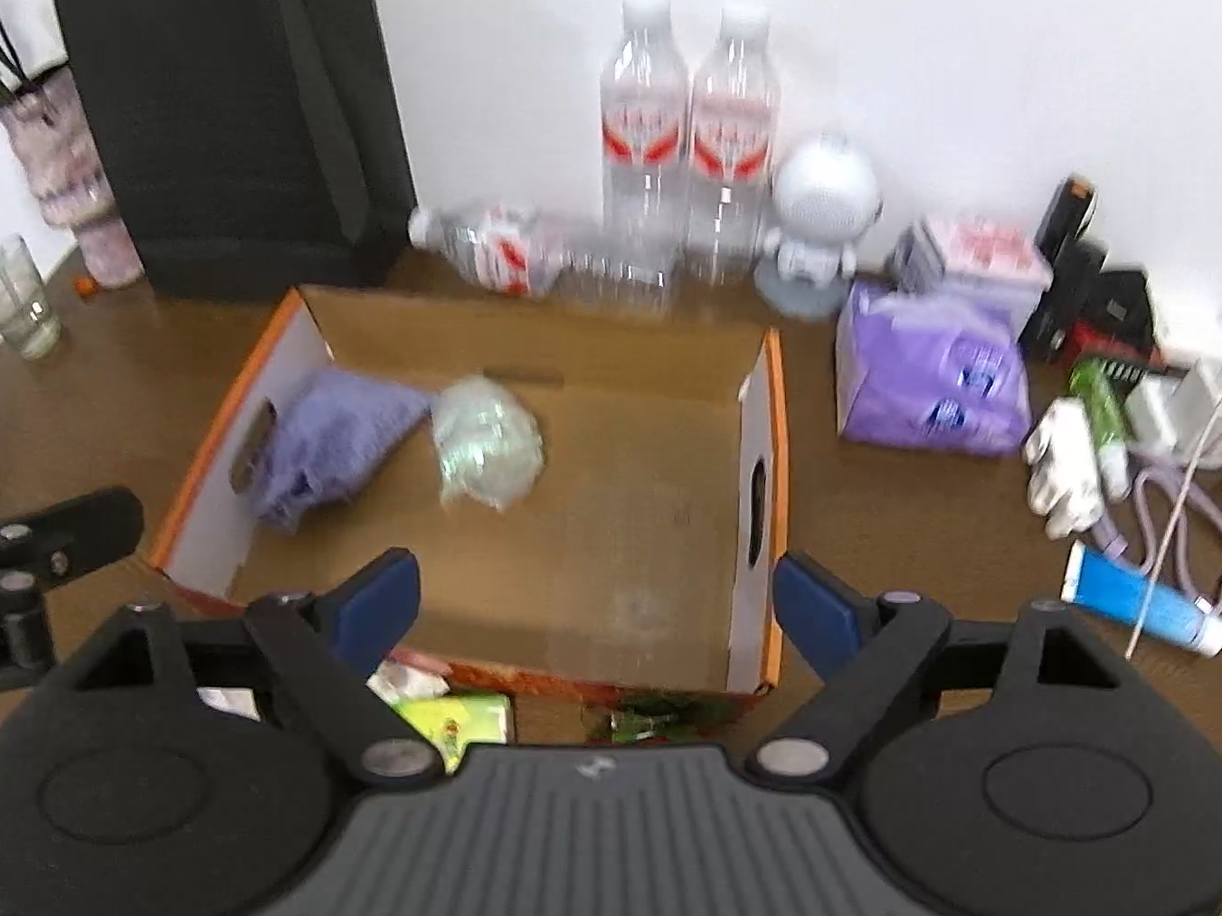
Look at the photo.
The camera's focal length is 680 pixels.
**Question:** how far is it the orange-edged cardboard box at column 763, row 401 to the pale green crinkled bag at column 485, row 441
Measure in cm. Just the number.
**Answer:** 17

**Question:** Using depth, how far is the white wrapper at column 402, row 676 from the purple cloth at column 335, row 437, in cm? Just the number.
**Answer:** 16

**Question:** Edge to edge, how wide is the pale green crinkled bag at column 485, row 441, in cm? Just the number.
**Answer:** 6

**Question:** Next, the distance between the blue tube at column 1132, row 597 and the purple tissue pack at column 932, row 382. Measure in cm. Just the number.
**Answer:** 22

